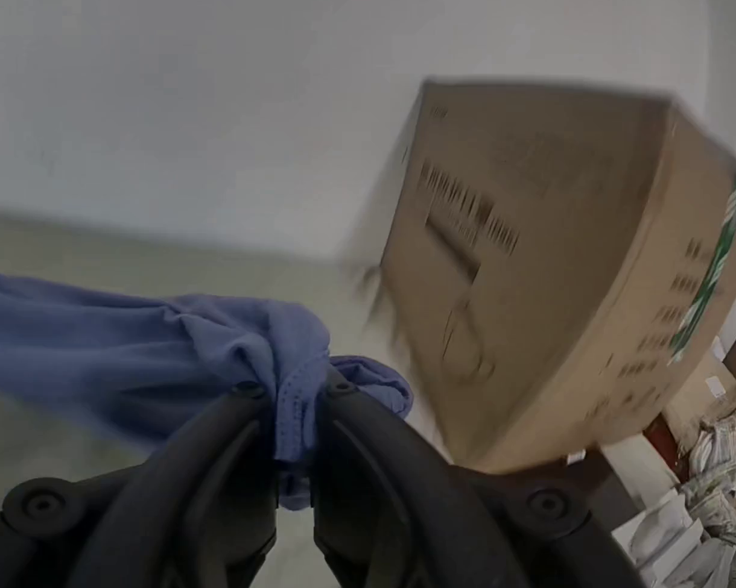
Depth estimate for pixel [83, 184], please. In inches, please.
Approx. 24.6 inches.

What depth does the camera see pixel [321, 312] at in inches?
Approx. 24.2 inches.

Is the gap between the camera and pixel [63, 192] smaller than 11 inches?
Nope.

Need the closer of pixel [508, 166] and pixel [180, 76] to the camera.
Pixel [508, 166].

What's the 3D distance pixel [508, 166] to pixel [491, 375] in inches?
Approx. 10.7 inches.

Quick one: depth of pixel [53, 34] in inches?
Approx. 15.2 inches.

